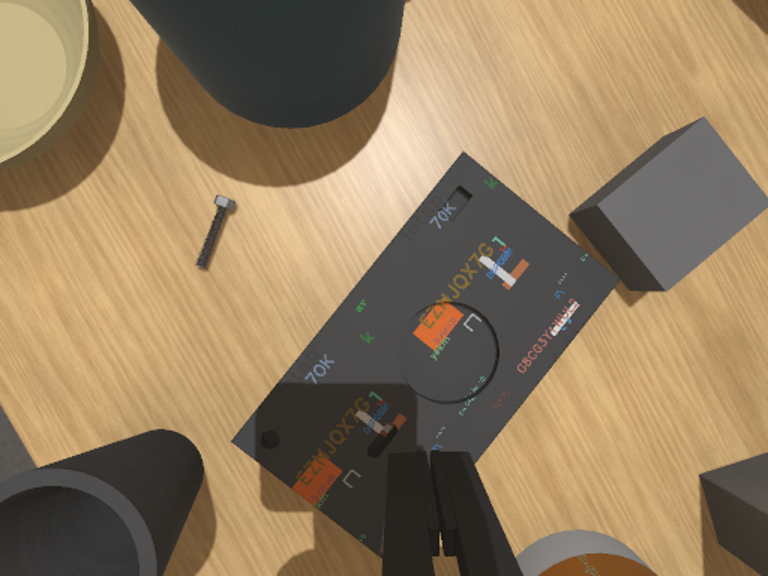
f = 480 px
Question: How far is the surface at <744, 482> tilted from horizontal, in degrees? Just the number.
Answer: 90

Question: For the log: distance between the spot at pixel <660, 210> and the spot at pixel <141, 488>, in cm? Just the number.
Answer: 17

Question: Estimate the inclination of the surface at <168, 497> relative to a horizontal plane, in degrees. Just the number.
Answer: 81

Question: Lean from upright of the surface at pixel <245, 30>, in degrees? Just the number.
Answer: 0

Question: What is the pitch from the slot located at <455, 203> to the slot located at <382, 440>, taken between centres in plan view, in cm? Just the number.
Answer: 8

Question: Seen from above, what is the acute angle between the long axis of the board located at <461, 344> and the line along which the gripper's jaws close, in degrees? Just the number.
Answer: 50

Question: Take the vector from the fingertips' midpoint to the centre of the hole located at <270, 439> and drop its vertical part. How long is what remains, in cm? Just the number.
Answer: 5

